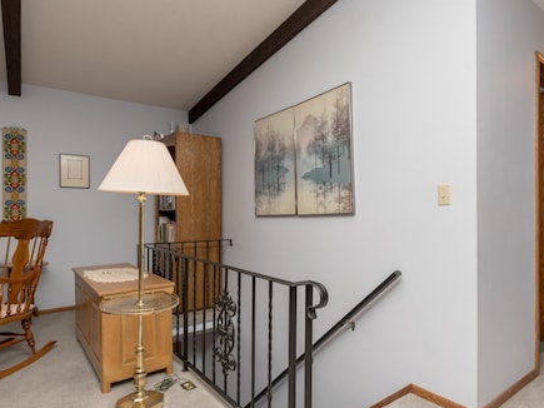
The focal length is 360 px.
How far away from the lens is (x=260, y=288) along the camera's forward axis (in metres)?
3.66

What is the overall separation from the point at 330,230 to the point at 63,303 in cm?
339

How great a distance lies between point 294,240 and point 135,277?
1.33 m

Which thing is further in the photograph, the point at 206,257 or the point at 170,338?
the point at 206,257

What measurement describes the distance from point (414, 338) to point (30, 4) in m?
3.66

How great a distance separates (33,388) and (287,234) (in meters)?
2.11

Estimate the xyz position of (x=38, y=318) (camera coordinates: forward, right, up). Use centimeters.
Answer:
(386, -251, -124)

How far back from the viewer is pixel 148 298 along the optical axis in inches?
85.9

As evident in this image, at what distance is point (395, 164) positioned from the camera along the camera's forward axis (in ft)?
7.32

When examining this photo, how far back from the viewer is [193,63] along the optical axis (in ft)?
12.6

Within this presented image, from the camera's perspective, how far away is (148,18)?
10.2 feet

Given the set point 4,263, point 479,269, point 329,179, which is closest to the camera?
point 479,269

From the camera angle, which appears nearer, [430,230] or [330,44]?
[430,230]

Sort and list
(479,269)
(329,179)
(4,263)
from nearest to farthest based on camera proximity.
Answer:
1. (479,269)
2. (329,179)
3. (4,263)

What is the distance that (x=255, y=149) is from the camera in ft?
12.2

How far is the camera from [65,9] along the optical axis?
2.95 meters

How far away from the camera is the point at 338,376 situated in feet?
8.54

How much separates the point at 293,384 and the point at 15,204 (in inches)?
155

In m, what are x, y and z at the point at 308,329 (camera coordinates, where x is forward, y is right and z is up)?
(1.50, 0.16, -0.54)

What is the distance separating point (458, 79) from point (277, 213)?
1.89 m

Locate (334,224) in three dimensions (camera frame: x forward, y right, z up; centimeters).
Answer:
(270, 48, -16)

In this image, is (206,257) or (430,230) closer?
(430,230)

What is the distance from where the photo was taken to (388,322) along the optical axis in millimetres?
2211
